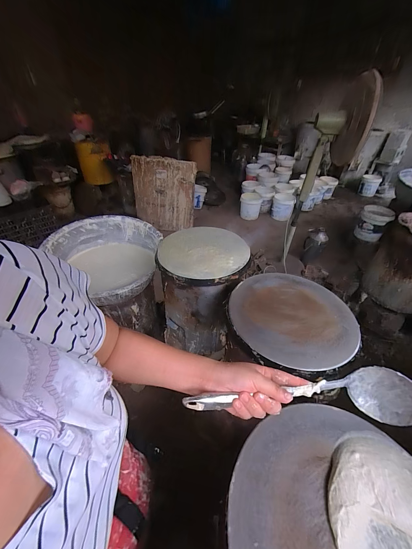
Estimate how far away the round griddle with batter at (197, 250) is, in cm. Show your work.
Edges: (156, 254), (250, 254)
Actual span: about 38.5 cm
Span in the image = 250 - 156 = 94 px
Focal length: about 240 px
Distance from the camera = focal length * actual span / span in the image = 240 * 38.5 / 94 = 98.3 cm
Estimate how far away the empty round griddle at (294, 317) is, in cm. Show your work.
Edges: (231, 292), (356, 354)
Actual span: about 41.9 cm
Span in the image = sqrt((356 - 231)^2 + (354 - 292)^2) = 140 px
Distance from the camera = focal length * actual span / span in the image = 240 * 41.9 / 140 = 71.8 cm
